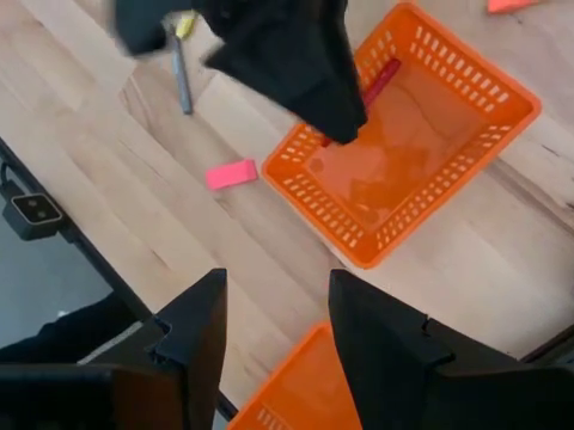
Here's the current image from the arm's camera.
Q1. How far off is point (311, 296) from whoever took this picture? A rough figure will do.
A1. 14 inches

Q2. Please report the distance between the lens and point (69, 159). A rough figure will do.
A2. 17 inches

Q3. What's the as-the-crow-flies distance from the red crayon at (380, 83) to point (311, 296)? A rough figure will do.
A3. 8 inches

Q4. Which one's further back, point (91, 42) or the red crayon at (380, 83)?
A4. point (91, 42)

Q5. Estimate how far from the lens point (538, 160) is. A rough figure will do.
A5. 12 inches

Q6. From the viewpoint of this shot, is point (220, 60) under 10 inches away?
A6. yep

